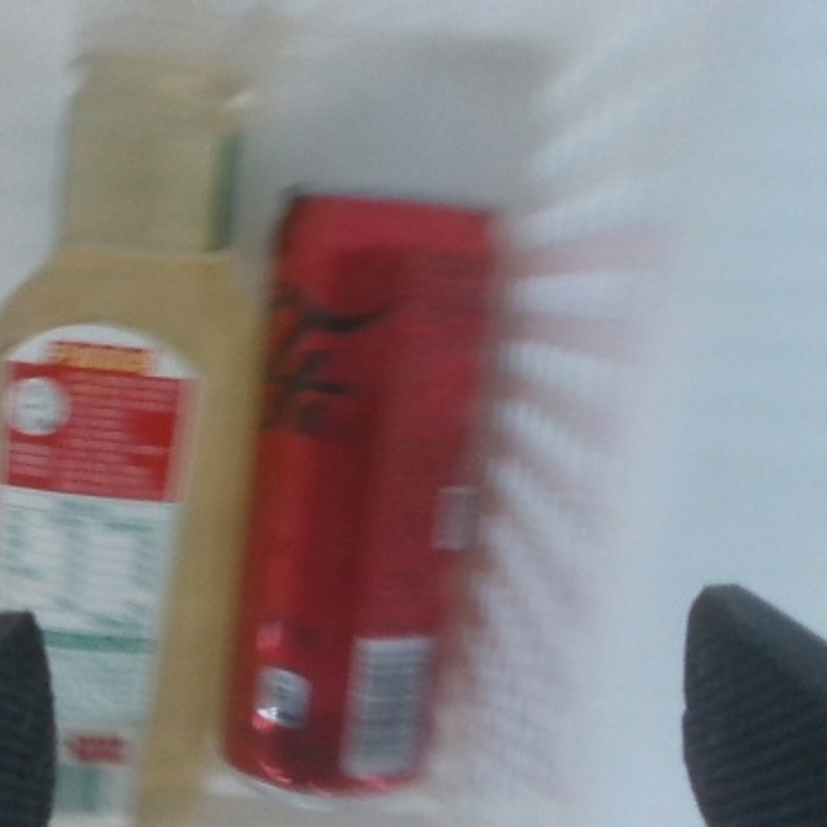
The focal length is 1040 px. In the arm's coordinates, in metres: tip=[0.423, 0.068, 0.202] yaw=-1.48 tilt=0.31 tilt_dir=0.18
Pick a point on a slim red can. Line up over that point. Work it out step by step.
Slim red can: at (368, 485)
Where the gripper would land: (381, 516)
Offset right in the picture ~ -0.002 m
Offset up in the picture ~ 0.007 m
Picture right, in the arm's axes = (cos(yaw), sin(yaw)) = (cos(-1.48), sin(-1.48)) = (0.091, -0.996)
Picture up, in the arm's axes = (-sin(yaw), cos(yaw)) = (0.996, 0.091)
Move = offset right * picture right + offset up * picture up = -0.002 * (0.091, -0.996) + 0.007 * (0.996, 0.091) = (0.007, 0.003) m
Target = tip + move = (0.423, 0.068) + (0.007, 0.003) = (0.430, 0.071) m
Length of the move = sqrt(0.007**2 + 0.003**2) = 0.008 m
Lined up before moving (within 0.02 m)? 0.008 < 0.02, so yes
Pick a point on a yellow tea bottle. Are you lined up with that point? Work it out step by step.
Yellow tea bottle: at (104, 437)
Where the gripper would land: (381, 516)
Offset right in the picture ~ -0.057 m
Offset up in the picture ~ 0.022 m
Picture right, in the arm's axes = (cos(yaw), sin(yaw)) = (cos(-1.48), sin(-1.48)) = (0.091, -0.996)
Picture up, in the arm's axes = (-sin(yaw), cos(yaw)) = (0.996, 0.091)
Move = offset right * picture right + offset up * picture up = -0.057 * (0.091, -0.996) + 0.022 * (0.996, 0.091) = (0.017, 0.059) m
Target = tip + move = (0.423, 0.068) + (0.017, 0.059) = (0.440, 0.127) m
Length of the move = sqrt(0.017**2 + 0.059**2) = 0.061 m
Lined up (within 0.02 m)? 0.061 >= 0.02, so no
